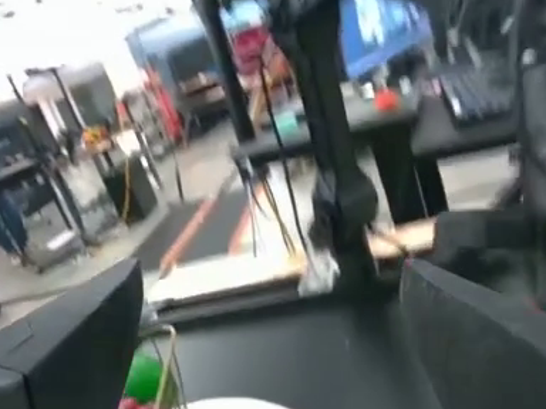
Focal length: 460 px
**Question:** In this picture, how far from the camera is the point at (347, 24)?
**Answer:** 34.9 inches

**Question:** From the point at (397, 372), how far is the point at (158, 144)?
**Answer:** 198.4 inches

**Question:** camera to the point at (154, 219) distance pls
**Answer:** 166.0 inches

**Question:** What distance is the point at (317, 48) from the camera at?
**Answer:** 21.1 inches

